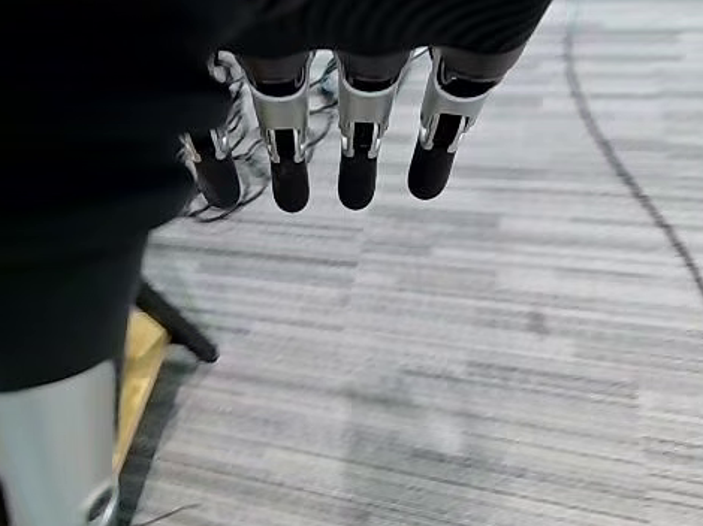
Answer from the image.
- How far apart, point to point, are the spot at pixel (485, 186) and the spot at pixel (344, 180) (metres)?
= 0.702
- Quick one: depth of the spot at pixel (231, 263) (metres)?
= 0.827
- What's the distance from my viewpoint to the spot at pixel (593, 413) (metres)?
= 0.633
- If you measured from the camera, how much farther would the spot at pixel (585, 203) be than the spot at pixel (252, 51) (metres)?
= 0.724
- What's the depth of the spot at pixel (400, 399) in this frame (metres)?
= 0.667
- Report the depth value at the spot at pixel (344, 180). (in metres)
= 0.194
